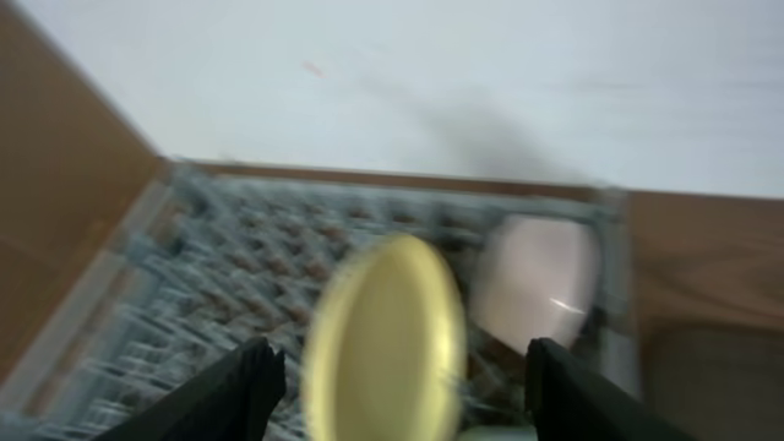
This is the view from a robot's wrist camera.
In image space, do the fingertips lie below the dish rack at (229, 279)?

Yes.

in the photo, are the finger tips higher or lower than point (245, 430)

The finger tips are higher in the photo.

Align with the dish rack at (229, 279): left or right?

From what I can see, left.

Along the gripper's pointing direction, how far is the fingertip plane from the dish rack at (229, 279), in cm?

Approximately 32 centimetres.

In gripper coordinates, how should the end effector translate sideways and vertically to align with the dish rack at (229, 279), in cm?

Move the gripper 19 centimetres left and 19 centimetres down.

